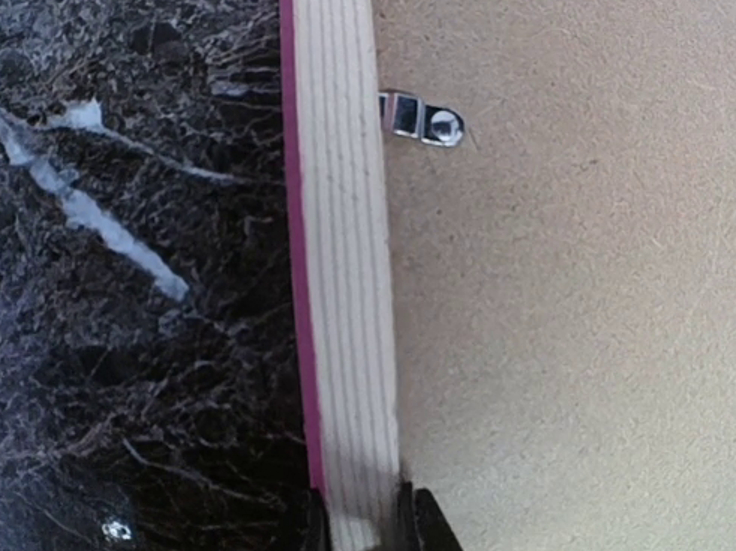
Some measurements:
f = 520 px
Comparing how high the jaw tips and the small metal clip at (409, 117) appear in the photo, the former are lower.
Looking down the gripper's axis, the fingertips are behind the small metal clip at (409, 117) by 0.041 meters.
